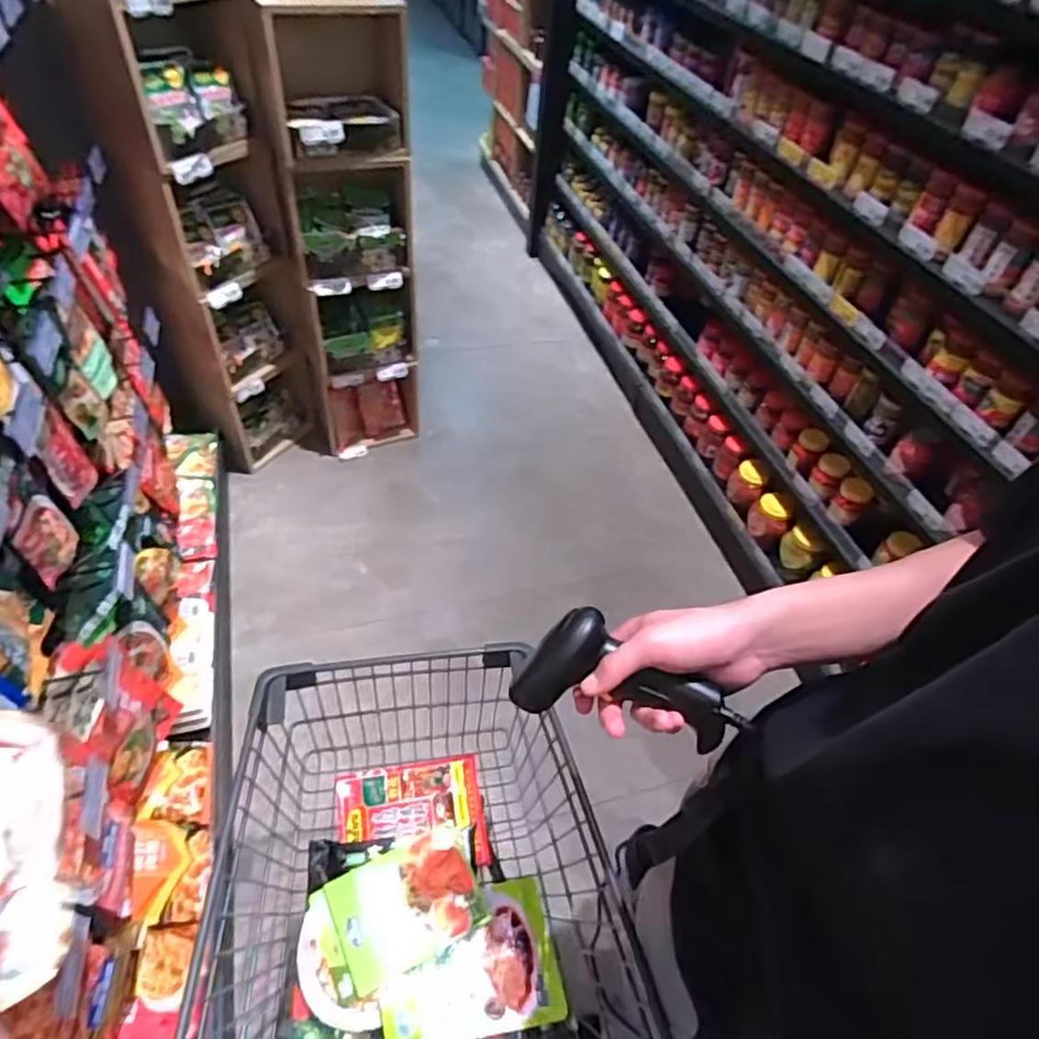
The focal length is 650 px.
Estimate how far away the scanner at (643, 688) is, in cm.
50.8
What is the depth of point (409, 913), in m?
0.866
